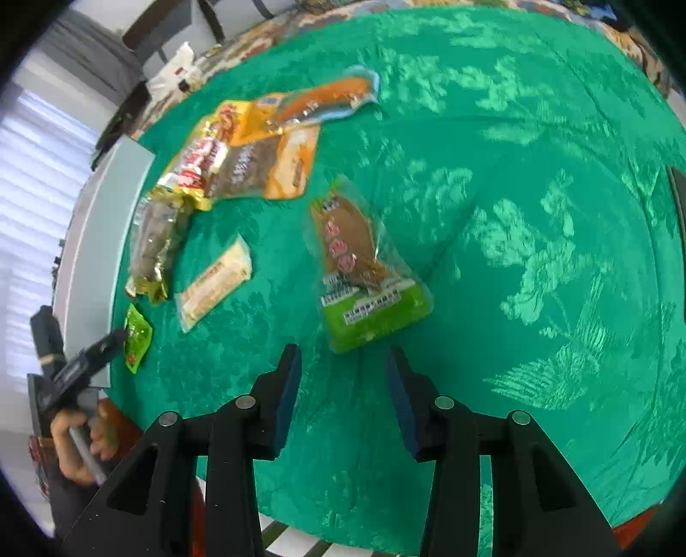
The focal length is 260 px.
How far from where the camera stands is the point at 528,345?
124 mm

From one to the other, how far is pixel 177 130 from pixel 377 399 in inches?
23.30

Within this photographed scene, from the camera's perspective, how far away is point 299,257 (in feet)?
0.65

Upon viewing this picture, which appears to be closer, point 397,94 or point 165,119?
point 397,94

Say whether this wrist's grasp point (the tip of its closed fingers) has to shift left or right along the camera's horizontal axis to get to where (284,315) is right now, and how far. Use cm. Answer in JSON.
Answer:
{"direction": "left", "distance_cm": 4.1}

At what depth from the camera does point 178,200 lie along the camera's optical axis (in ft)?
0.77

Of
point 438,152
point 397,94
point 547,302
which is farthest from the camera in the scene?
point 397,94

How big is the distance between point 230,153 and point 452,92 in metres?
0.24

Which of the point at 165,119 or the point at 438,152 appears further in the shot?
the point at 165,119

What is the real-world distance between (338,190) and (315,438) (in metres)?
0.18

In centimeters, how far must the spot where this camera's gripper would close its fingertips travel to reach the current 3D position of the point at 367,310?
4.4

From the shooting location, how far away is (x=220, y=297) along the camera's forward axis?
0.22 metres

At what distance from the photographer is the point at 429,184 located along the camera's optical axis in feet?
0.56

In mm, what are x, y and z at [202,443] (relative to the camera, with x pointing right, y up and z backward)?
(-42, -50, -63)

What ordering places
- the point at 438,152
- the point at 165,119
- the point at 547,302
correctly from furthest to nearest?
1. the point at 165,119
2. the point at 438,152
3. the point at 547,302

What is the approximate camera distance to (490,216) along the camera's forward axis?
14.9cm

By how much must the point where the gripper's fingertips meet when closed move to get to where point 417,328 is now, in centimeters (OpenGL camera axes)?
(4.6, 0.9, -2.4)

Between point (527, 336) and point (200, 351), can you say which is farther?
point (200, 351)

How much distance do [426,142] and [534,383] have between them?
18.8 centimetres

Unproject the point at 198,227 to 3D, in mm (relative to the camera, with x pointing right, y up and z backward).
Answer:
(-159, 64, -264)

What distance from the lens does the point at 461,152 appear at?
0.17 meters

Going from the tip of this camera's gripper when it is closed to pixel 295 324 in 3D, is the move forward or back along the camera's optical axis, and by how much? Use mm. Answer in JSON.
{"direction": "forward", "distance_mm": 57}

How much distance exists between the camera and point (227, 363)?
0.20 metres

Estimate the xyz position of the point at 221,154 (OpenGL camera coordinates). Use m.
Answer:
(-0.136, 0.148, -0.255)

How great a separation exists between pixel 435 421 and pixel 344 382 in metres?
0.10

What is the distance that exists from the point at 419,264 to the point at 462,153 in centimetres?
9.6

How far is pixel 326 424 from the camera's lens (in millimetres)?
160
